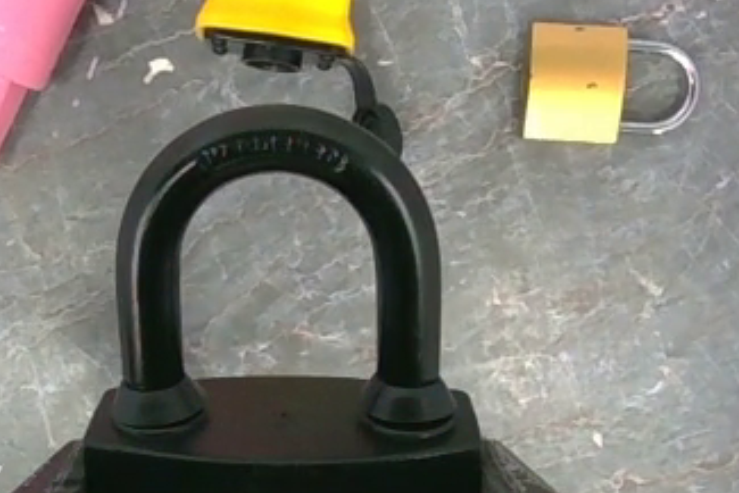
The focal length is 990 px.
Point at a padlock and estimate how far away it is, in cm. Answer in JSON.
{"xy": [280, 487], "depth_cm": 12.6}
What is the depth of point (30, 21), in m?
0.303
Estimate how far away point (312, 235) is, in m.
0.339
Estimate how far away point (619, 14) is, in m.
0.321
